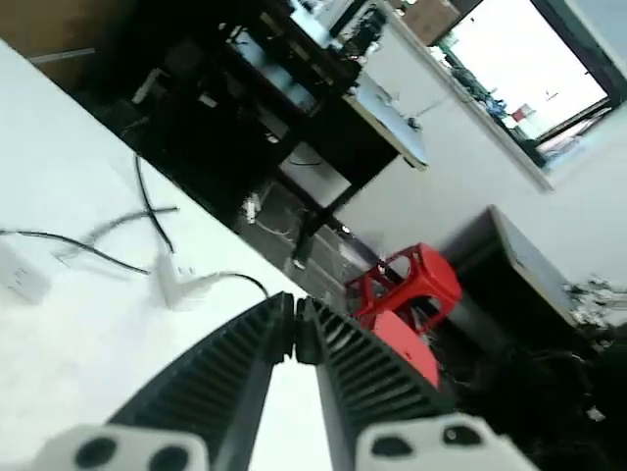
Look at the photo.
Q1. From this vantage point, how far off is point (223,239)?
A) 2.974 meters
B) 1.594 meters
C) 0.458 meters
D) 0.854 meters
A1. C)

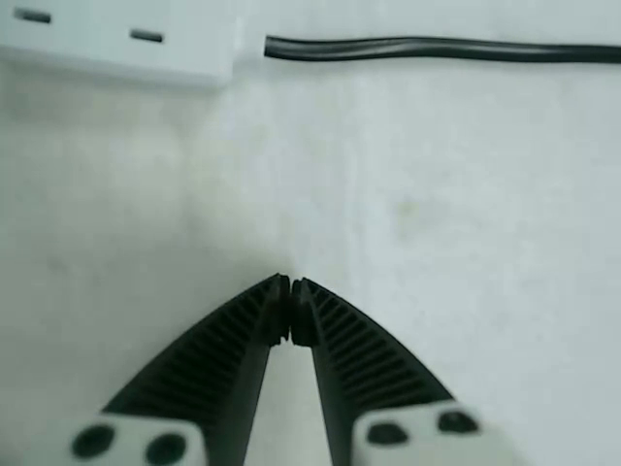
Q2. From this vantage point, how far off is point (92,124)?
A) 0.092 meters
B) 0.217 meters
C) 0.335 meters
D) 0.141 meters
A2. D)

